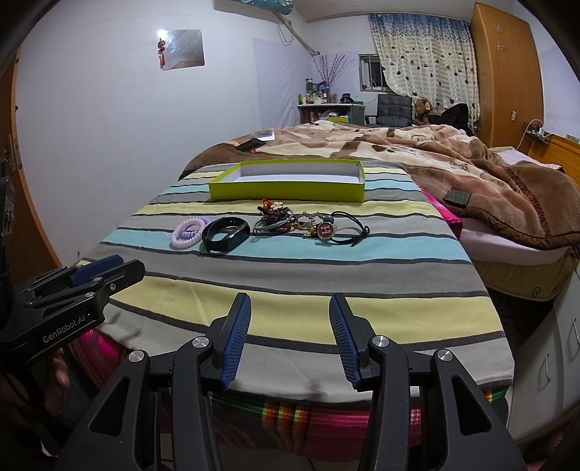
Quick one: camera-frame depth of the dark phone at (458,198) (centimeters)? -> 51
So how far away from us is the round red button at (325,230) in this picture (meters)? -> 0.25
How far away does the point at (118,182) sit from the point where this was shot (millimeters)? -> 1171
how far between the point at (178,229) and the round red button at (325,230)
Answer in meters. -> 0.21
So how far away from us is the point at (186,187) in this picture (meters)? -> 0.49
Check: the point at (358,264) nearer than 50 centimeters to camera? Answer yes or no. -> Yes
